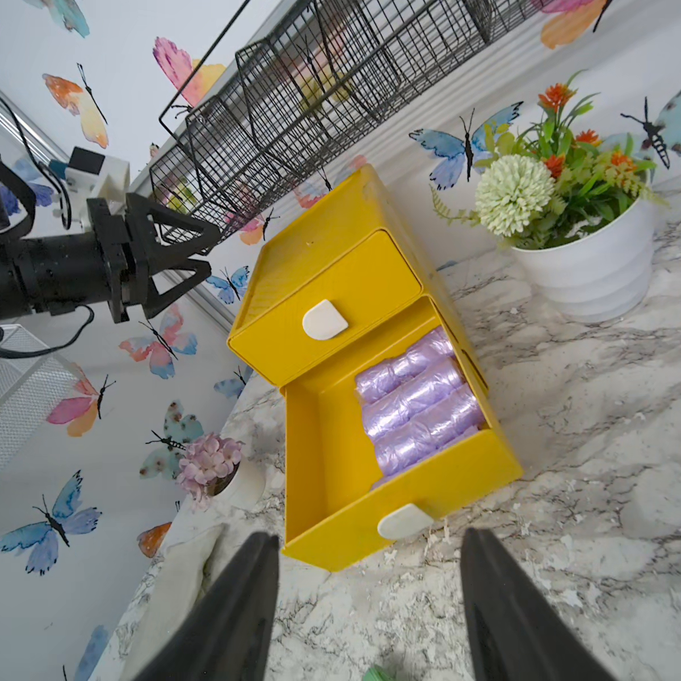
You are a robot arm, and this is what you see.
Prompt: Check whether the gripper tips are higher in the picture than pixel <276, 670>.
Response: Yes

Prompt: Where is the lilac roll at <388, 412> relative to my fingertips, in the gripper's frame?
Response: Right: 2.4 centimeters, then down: 12.4 centimeters, then forward: 22.0 centimeters

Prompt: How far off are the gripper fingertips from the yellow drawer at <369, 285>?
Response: 26.5 centimeters

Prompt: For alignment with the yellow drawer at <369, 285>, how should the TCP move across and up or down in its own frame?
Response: Right: 0.7 centimeters, then down: 2.5 centimeters

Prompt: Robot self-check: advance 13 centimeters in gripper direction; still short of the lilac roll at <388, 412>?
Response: Yes

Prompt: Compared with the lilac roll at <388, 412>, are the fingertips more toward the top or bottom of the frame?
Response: Bottom

